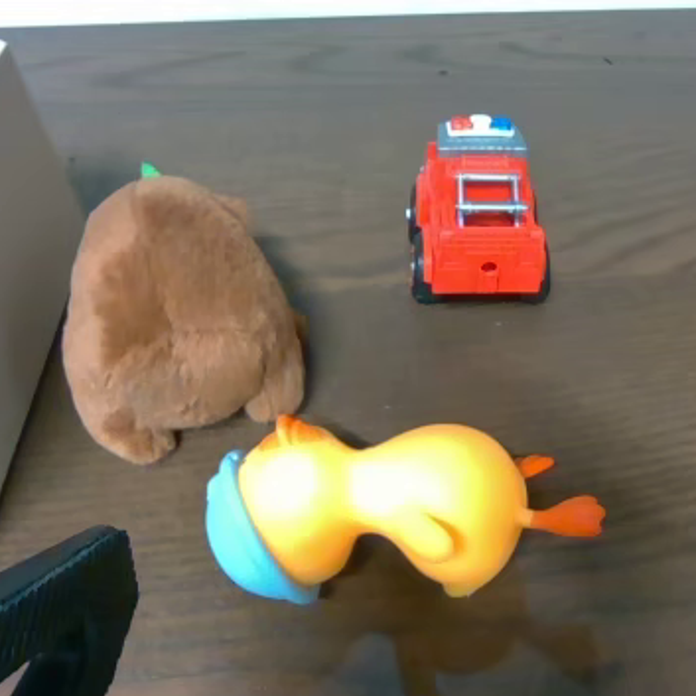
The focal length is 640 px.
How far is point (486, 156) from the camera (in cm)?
28.4
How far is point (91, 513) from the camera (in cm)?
23.6
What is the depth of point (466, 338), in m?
0.298
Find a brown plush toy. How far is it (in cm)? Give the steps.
Position in the image: (184, 326)
Opposite edges: (126, 186), (209, 423)
Size in the image = √((209 − 126)² + (423 − 186)²) = 251 px
True size ≈ 8.8 cm
Depth = focal length × true size / size in the image = 640 × 8.8 / 251 = 22.4 cm
